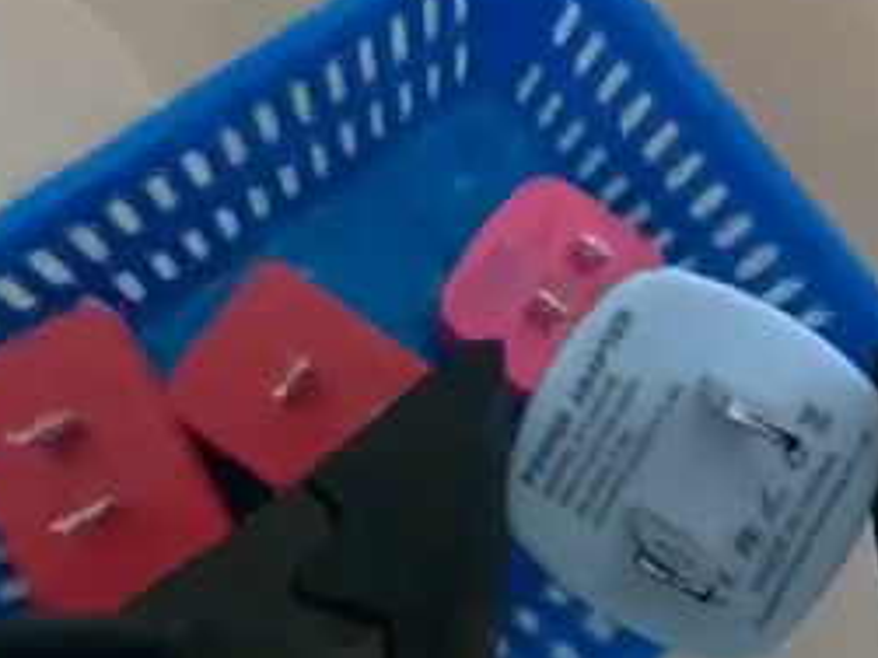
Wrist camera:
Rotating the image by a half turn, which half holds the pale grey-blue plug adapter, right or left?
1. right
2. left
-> 2
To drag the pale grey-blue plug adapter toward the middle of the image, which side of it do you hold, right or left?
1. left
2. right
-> 1
